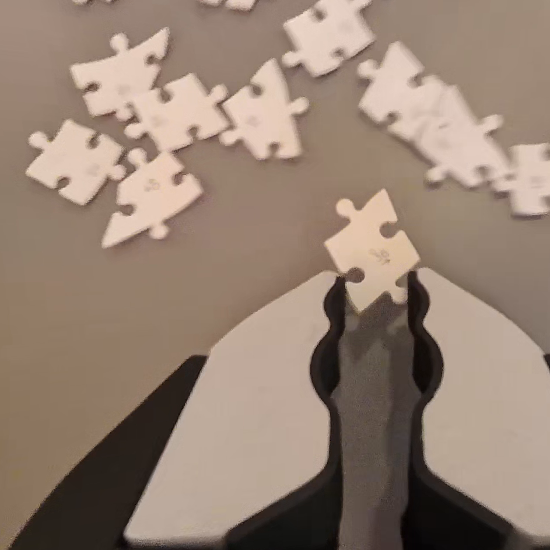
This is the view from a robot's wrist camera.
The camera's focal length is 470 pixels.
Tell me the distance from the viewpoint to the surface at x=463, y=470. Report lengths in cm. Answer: 6 centimetres
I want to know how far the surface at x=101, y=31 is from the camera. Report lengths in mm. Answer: 222 millimetres
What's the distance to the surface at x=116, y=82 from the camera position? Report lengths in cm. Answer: 21 centimetres
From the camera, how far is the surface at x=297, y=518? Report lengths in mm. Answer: 66 millimetres
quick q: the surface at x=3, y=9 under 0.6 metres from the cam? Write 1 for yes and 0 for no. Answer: 1
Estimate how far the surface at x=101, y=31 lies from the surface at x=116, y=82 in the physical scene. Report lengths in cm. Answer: 3 centimetres
